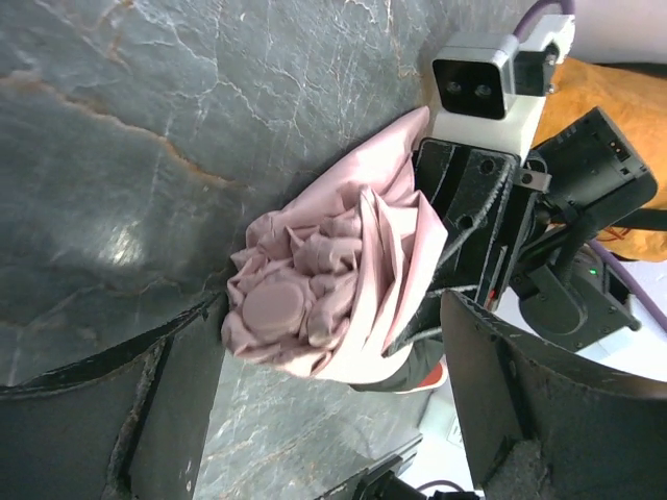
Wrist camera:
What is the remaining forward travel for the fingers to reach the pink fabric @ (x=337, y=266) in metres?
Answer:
0.008 m
